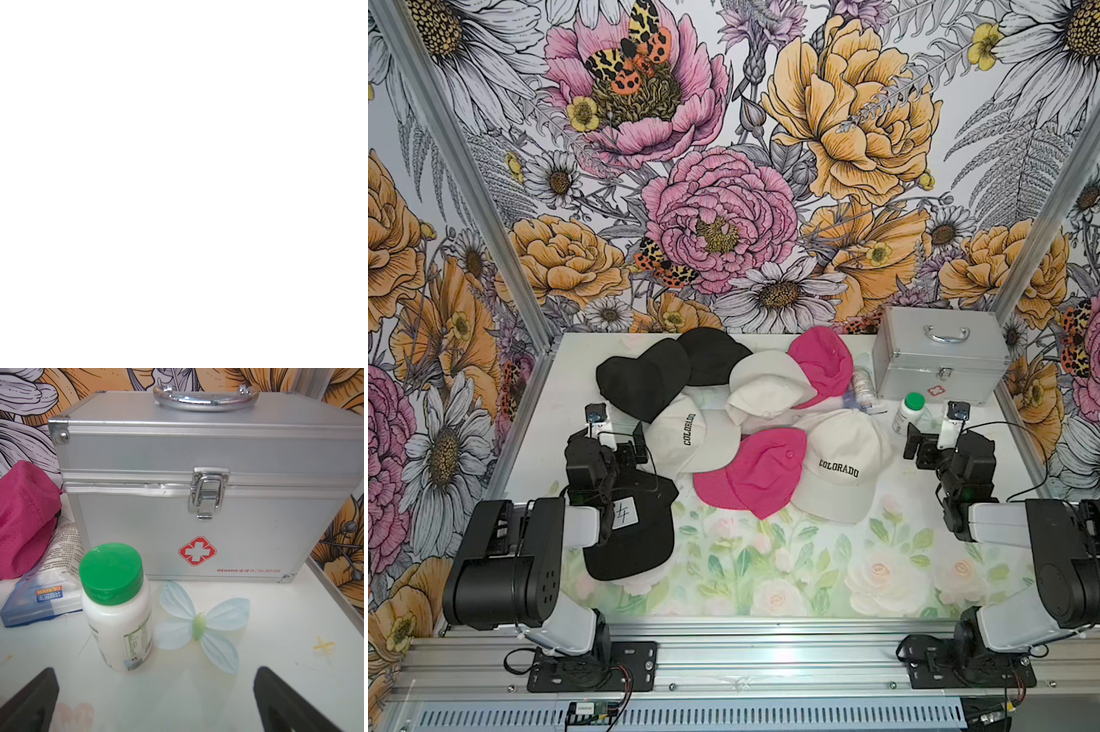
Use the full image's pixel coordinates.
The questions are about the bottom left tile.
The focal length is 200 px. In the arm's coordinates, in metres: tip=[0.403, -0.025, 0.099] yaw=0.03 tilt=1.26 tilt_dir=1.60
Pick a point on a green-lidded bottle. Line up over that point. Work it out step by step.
Green-lidded bottle: at (119, 617)
Where the gripper would land: (157, 718)
Offset right in the image ≈ -0.023 m
Offset up in the image ≈ 0.034 m
Image right, in the arm's axes = (cos(yaw), sin(yaw)) = (cos(0.03), sin(0.03)) = (1.000, 0.030)
Image up, in the arm's axes = (-sin(yaw), cos(yaw)) = (-0.030, 1.000)
Move = offset right × image right + offset up × image up = -0.023 × (1.000, 0.030) + 0.034 × (-0.030, 1.000) = (-0.024, 0.033) m
Goal = tip + move = (0.403, -0.025) + (-0.024, 0.033) = (0.379, 0.008) m
Length of the move = √((-0.024)² + 0.033²) = 0.041 m
Already lined up (within 0.02 m)? 0.041 ≥ 0.02, so no
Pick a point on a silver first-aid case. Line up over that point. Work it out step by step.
Silver first-aid case: at (216, 518)
Where the gripper would land: (157, 718)
Offset right in the image ≈ 0.059 m
Offset up in the image ≈ 0.137 m
Image right, in the arm's axes = (cos(yaw), sin(yaw)) = (cos(0.03), sin(0.03)) = (1.000, 0.030)
Image up, in the arm's axes = (-sin(yaw), cos(yaw)) = (-0.030, 1.000)
Move = offset right × image right + offset up × image up = 0.059 × (1.000, 0.030) + 0.137 × (-0.030, 1.000) = (0.055, 0.139) m
Goal = tip + move = (0.403, -0.025) + (0.055, 0.139) = (0.458, 0.114) m
Length of the move = √(0.055² + 0.139²) = 0.149 m
Already lined up (within 0.02 m)? 0.149 ≥ 0.02, so no
